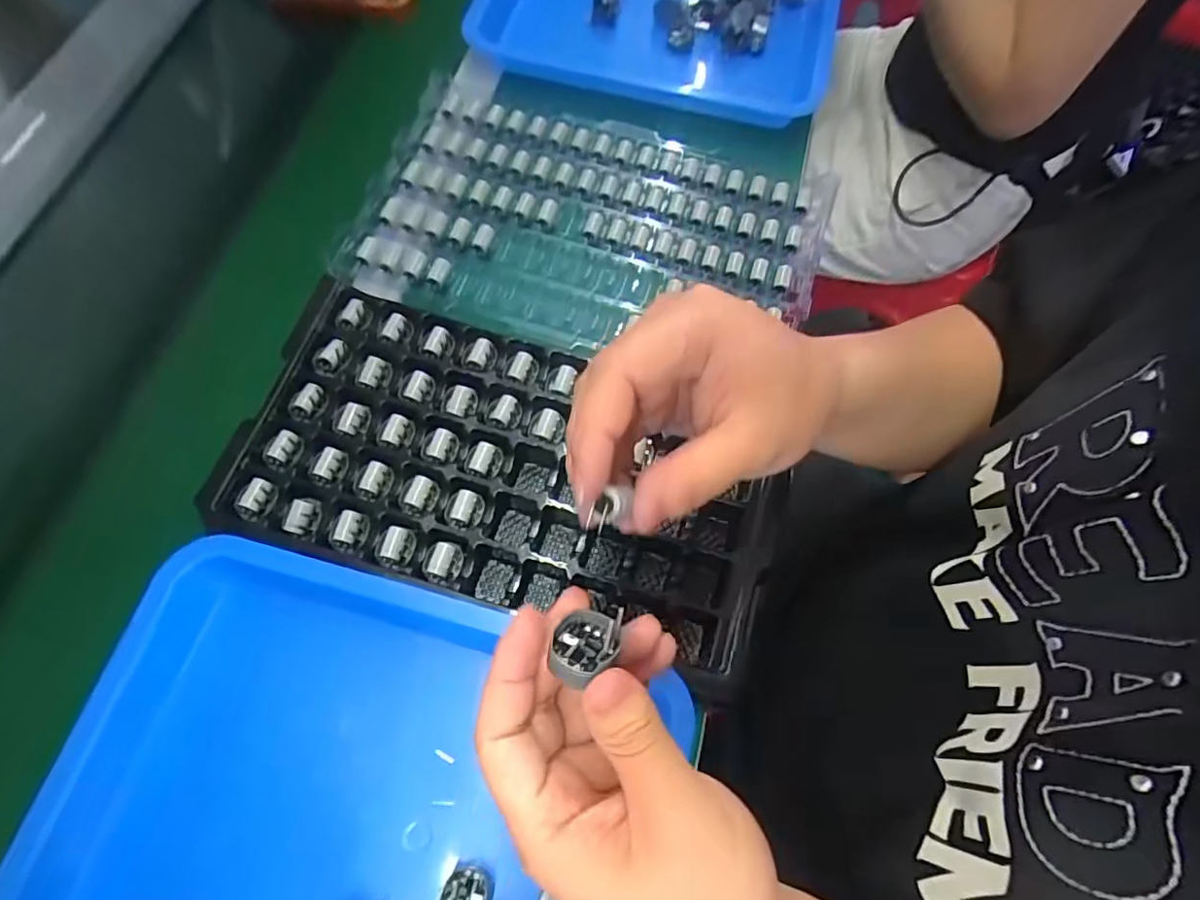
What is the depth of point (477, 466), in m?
0.381
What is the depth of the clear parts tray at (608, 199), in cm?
46.8
